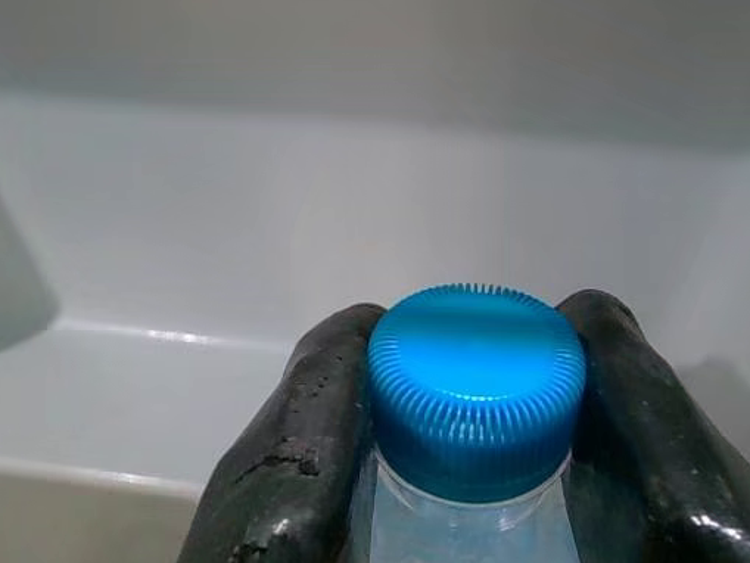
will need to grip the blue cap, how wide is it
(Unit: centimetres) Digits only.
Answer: 2.6
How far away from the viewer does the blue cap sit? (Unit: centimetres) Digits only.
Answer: 7.2
